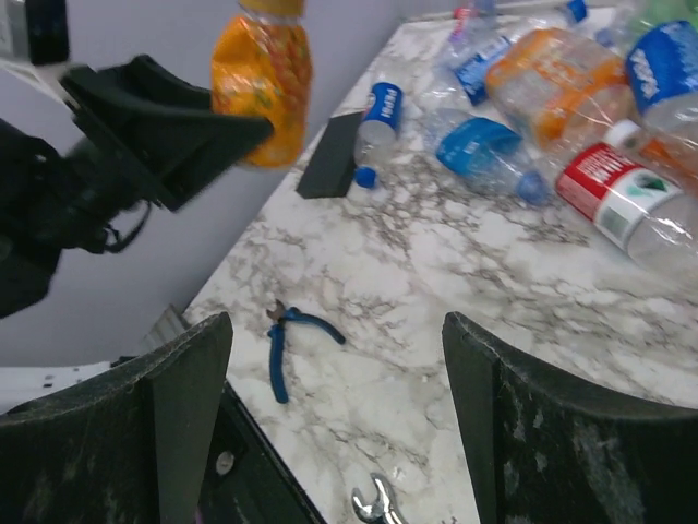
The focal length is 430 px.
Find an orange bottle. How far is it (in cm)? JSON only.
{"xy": [260, 62], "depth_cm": 25.4}
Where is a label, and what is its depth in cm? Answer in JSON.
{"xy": [604, 185], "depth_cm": 36.8}
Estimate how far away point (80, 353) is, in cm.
75.7
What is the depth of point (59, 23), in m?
0.277
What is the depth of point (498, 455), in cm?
9.3
